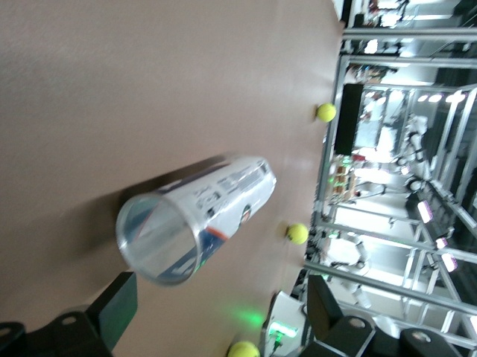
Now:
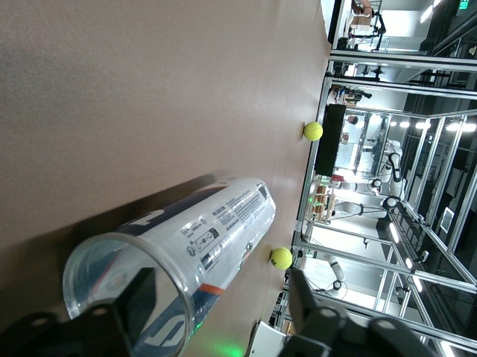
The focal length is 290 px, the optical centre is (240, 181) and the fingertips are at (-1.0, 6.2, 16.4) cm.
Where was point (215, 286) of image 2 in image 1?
[218, 231]
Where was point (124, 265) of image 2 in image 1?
[155, 221]
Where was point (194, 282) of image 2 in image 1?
[201, 225]
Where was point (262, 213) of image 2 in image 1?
[261, 184]
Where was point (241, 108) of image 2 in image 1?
[246, 97]
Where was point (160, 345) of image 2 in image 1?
[182, 271]
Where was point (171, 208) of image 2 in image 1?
[187, 178]
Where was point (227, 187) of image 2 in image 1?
[231, 164]
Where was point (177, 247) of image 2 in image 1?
[189, 202]
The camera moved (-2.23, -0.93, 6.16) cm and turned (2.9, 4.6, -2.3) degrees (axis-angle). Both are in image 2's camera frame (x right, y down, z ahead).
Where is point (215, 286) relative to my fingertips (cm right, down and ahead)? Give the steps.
Match in image 1: (218, 231)
Lens distortion: small
With the camera's turn undone = (218, 231) rotated by (-2.9, -4.6, 2.3) degrees = (192, 245)
Disparity in y = 245 - 286 = -41 px
Pixels from centre = 245 - 181 = 64 px
Depth = (focal length * move down - pixels from centre * move ahead) / disparity = (290 * (-0.93) - 64 * 6.16) / (-41) = (-269.7 - 394.24) / (-41) = -663.94 / (-41) = 16.2 cm
Right of the camera = (x - centre x) * depth / focal length = (215 - 240) * 16.2 / 290 = -1.4 cm
Down from the camera = (y - centre y) * depth / focal length = (286 - 181) * 16.2 / 290 = 5.9 cm
Offset = (right, down, depth) - fingertips = (-1.4, 5.9, 16.2) - (-1.0, 6.2, 16.4) = (-0.4, -0.3, -0.2) cm
Would closing now pinch that exact spot? yes
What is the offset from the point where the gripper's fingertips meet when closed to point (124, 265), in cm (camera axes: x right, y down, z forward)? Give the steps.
Match in image 1: (155, 221)
Lens distortion: small
With the camera's turn undone = (155, 221) rotated by (-2.9, -4.6, 2.3) degrees = (126, 233)
Disparity in y = 233 - 265 = -32 px
Pixels from centre = 233 - 181 = 52 px
Depth = (focal length * move down - pixels from centre * move ahead) / disparity = (290 * (-0.93) - 52 * 6.16) / (-32) = (-269.7 - 320.32) / (-32) = -590.02 / (-32) = 18.4 cm
Right of the camera ~ -7.5 cm
Down from the camera ~ 5.4 cm
Offset = (right, down, depth) - fingertips = (-7.5, 5.4, 18.4) - (-1.0, 6.2, 16.4) = (-6.5, -0.8, 2.0) cm
Would closing now pinch that exact spot? no
